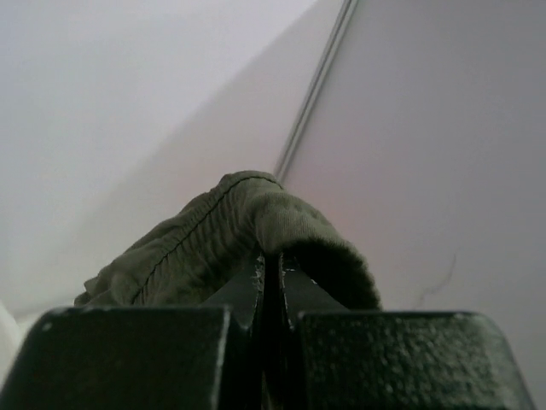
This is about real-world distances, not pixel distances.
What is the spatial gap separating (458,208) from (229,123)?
1.876 feet

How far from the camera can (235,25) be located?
2.189ft

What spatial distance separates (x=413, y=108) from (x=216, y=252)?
77.8cm

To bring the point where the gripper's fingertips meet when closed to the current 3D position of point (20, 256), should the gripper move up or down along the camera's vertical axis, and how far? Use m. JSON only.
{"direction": "down", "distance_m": 0.082}

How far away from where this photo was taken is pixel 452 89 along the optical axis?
2.413ft

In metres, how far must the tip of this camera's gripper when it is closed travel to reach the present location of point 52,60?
0.509

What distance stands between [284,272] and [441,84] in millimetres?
798

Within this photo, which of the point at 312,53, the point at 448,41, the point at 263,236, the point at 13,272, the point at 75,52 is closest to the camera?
the point at 263,236

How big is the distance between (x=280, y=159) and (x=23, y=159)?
684 mm

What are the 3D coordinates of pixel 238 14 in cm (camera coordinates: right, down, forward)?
(-7.3, -37.2, 66.0)

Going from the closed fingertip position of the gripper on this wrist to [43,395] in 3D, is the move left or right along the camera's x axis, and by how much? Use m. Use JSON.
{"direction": "left", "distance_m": 0.019}

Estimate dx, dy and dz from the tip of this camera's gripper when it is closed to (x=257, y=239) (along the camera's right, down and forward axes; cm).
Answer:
(-0.5, -0.3, -1.2)

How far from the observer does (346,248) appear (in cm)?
13.0

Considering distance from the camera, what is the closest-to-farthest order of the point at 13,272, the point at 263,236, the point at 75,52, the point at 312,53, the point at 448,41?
the point at 263,236 < the point at 75,52 < the point at 13,272 < the point at 448,41 < the point at 312,53

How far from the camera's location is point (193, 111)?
70.9 centimetres

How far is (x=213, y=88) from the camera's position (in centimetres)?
71.6

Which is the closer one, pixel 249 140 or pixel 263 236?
pixel 263 236

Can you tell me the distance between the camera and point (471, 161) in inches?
28.72

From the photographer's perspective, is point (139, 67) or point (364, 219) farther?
point (364, 219)

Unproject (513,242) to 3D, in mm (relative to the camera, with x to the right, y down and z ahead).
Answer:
(506, 84, 699)

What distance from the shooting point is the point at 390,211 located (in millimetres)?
870

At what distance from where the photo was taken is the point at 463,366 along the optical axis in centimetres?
3.1

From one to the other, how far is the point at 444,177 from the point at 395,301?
355 mm

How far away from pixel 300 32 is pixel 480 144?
488mm

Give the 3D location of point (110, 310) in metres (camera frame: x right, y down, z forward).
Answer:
(-0.017, 0.011, 0.035)

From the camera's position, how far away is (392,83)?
821 mm

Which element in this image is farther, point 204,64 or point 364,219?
point 364,219
